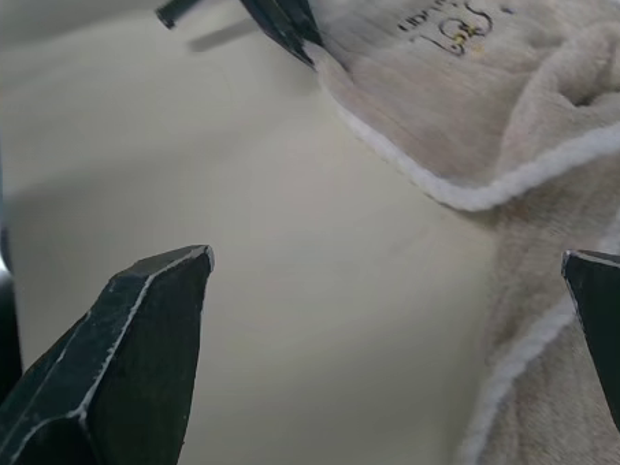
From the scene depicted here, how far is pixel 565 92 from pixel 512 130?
3.5 cm

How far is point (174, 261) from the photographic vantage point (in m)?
0.09

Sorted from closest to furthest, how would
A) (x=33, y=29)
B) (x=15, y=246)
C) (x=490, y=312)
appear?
(x=490, y=312)
(x=15, y=246)
(x=33, y=29)

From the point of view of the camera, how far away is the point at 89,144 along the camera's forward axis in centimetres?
29.6

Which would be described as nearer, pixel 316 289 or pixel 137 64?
pixel 316 289

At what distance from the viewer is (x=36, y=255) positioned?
269 millimetres

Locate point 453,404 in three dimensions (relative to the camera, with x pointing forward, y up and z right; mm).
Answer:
(192, -61, 51)

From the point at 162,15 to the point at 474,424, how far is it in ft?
0.88

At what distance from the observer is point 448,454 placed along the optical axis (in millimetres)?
184

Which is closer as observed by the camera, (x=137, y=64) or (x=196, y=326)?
(x=196, y=326)

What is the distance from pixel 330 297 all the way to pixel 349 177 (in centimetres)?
6.0

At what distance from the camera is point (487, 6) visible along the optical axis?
291mm

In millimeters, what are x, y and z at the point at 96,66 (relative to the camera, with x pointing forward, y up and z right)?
(325, 99, -127)

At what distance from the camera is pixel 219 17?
0.33 m

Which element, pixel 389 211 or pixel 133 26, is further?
pixel 133 26

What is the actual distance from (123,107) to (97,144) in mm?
26

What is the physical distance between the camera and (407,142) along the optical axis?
25.6 centimetres

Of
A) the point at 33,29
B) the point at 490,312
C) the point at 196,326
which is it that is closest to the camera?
the point at 196,326

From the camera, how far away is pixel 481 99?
258 millimetres

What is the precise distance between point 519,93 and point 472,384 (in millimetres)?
143

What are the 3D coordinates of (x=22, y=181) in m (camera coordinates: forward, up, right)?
(0.293, 0.027, -0.151)

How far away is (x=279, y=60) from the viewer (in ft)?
0.98
